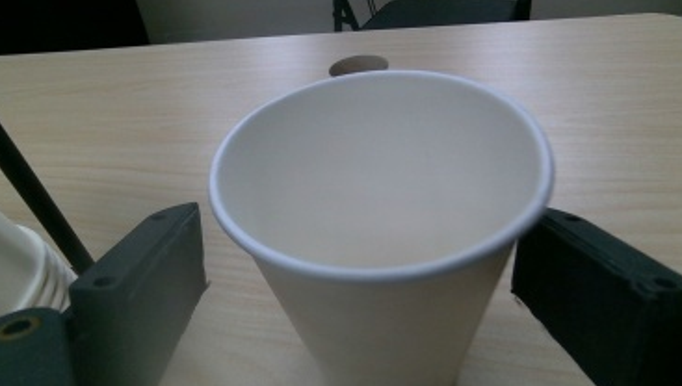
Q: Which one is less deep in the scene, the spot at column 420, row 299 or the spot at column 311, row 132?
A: The spot at column 420, row 299.
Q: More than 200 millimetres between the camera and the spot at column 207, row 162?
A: Yep.
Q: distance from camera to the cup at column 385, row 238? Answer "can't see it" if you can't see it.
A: 145 millimetres.
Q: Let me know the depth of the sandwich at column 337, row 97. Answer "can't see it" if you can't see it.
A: can't see it
